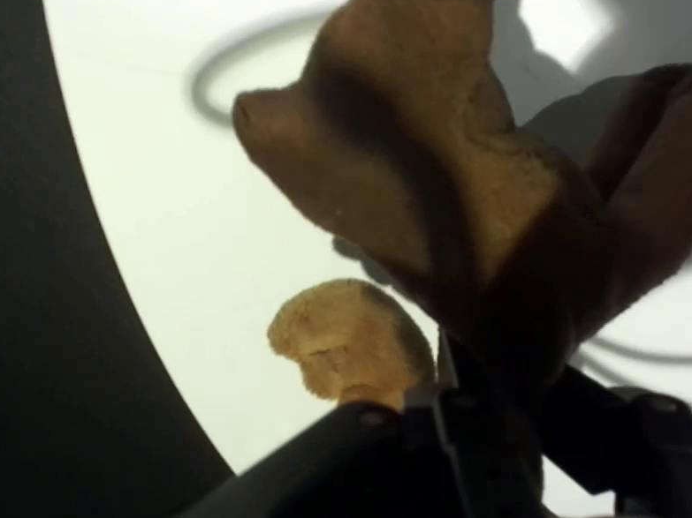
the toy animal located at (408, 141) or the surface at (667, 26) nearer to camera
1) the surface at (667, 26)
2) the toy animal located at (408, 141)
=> 2
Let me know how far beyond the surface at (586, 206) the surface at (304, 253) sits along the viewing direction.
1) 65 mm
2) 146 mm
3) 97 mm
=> 2
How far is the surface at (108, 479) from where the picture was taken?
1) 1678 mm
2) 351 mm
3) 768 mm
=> 1
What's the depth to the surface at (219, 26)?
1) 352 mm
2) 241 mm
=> 2
